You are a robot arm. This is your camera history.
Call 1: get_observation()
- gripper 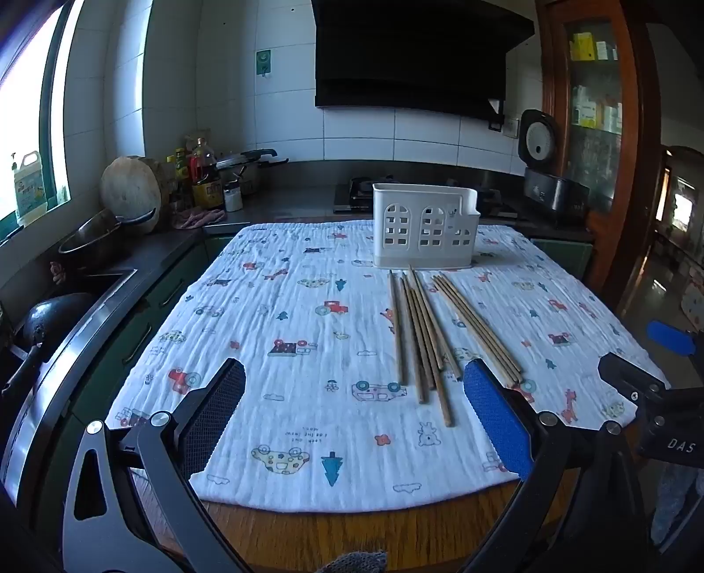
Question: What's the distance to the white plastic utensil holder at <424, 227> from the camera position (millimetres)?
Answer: 444

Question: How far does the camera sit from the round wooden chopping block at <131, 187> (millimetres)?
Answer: 630

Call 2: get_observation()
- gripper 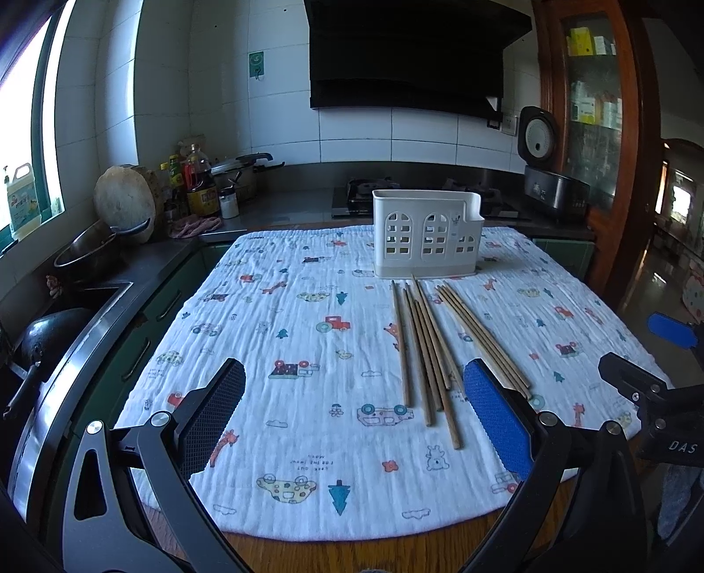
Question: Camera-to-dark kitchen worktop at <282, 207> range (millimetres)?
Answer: 948

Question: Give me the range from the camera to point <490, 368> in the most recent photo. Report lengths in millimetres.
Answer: 285

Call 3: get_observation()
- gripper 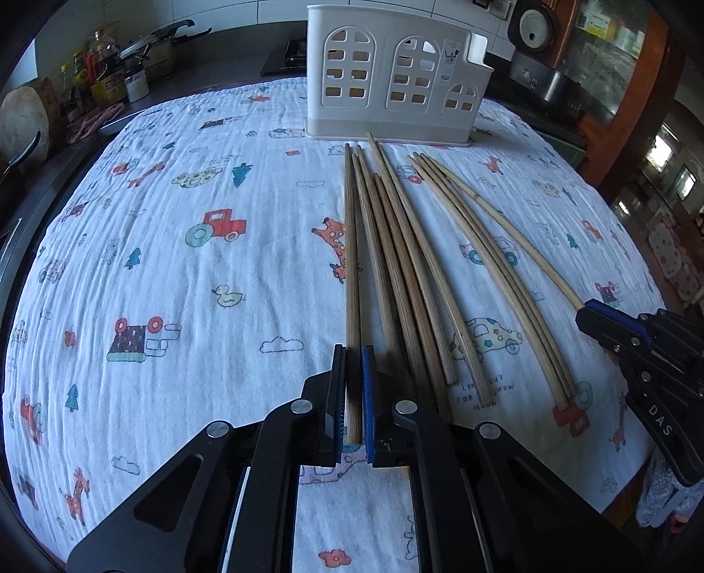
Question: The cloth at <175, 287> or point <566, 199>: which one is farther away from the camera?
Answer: point <566, 199>

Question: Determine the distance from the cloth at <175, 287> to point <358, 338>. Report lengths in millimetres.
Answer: 114

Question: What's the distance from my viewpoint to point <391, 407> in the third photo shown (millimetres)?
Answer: 76

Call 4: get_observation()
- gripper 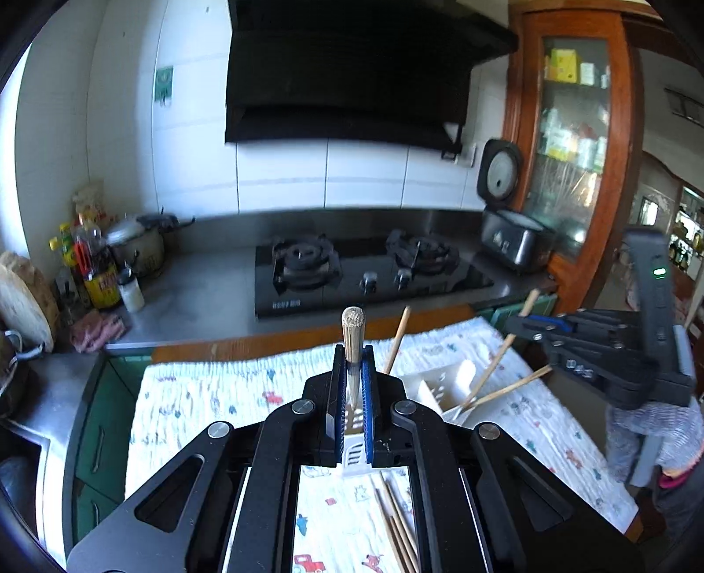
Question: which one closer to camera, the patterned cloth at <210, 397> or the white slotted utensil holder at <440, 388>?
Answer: white slotted utensil holder

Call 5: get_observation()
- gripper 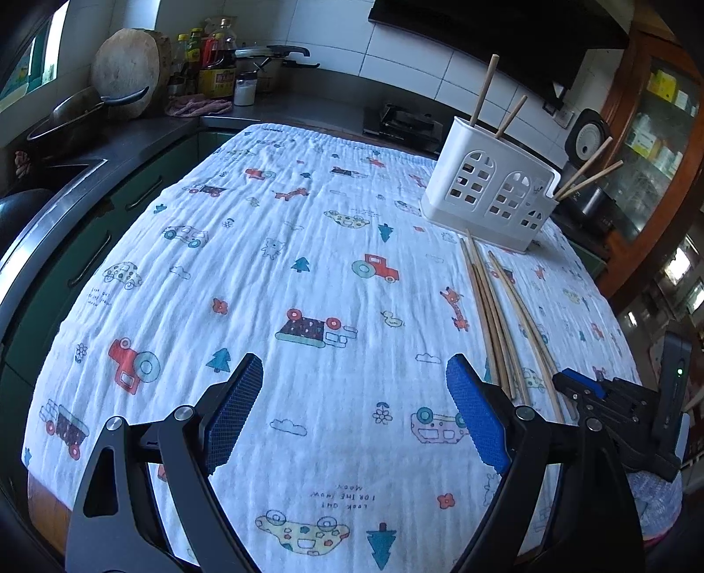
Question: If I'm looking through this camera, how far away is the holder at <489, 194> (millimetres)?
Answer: 310

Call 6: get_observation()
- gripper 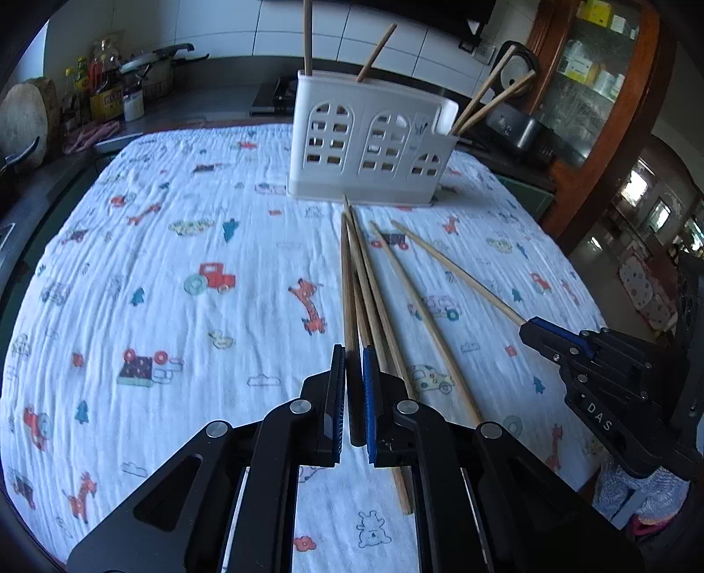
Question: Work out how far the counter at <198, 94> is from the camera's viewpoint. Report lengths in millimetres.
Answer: 626

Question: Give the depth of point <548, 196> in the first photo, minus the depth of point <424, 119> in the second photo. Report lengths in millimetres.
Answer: -170

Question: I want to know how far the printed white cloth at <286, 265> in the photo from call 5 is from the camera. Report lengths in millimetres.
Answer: 232

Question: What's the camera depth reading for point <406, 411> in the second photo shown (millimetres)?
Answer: 248

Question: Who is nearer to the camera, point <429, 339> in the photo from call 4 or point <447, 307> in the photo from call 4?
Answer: point <429, 339> in the photo from call 4

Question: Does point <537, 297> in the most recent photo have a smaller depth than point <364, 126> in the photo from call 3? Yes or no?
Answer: no

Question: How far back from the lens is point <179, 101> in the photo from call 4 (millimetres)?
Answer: 623

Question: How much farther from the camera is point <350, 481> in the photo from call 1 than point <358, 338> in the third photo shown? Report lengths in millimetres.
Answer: 43

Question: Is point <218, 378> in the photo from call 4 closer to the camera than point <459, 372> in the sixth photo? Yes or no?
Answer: no

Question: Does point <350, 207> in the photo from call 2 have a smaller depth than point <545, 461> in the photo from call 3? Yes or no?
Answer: no

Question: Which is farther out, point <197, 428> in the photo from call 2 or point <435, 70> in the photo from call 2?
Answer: point <435, 70> in the photo from call 2

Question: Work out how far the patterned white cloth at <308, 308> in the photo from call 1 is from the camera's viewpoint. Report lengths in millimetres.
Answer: 383

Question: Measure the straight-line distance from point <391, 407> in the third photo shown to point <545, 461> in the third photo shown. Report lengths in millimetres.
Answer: 119

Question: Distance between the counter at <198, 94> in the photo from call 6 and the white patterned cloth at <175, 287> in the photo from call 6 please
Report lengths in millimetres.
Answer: 858

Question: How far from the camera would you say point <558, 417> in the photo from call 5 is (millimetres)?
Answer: 184

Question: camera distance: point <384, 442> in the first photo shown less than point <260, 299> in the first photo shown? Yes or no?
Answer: yes

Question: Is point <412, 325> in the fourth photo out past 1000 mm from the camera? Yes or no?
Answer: no

